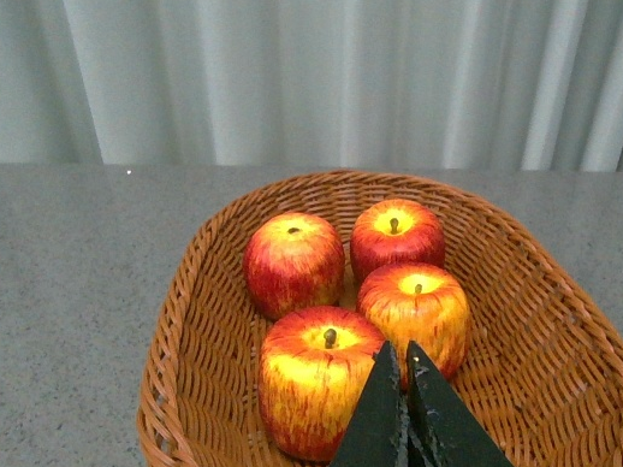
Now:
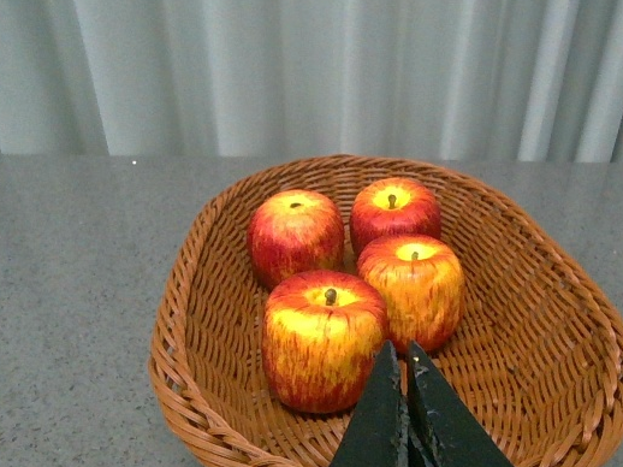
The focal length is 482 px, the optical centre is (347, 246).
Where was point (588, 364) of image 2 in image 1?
[602, 411]
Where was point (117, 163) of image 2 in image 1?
[111, 172]
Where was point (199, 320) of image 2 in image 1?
[192, 359]
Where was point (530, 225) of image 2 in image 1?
[538, 252]
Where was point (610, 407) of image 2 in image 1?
out of view
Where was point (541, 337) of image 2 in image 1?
[551, 375]
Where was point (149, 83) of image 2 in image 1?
[144, 90]
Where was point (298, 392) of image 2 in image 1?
[296, 441]
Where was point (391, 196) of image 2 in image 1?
[393, 220]
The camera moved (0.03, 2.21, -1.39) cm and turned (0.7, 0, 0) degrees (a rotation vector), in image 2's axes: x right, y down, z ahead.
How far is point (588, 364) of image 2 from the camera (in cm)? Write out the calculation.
Same point in image 1: (602, 411)
Lens distortion: small
Without the rotation = (602, 411) rotated by (-0.7, 0, 0) degrees = (603, 418)
Disparity in y = 418 - 364 = 54 px
Pixels from centre = 418 - 246 = 172 px
Depth = (focal length * move down - pixels from centre * move ahead) / disparity = (482 * 2.21 - 172 * (-1.39)) / 54 = (1065.22 - (-239.08)) / 54 = 1304.3 / 54 = 24.2 cm
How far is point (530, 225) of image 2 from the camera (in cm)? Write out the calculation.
Same point in image 1: (538, 252)
Lens distortion: small
Without the rotation = (538, 252) rotated by (-0.7, 0, 0) degrees = (538, 258)
Disparity in y = 258 - 225 = 33 px
Pixels from centre = 258 - 246 = 12 px
Depth = (focal length * move down - pixels from centre * move ahead) / disparity = (482 * 2.21 - 12 * (-1.39)) / 33 = (1065.22 - (-16.68)) / 33 = 1081.9 / 33 = 32.8 cm
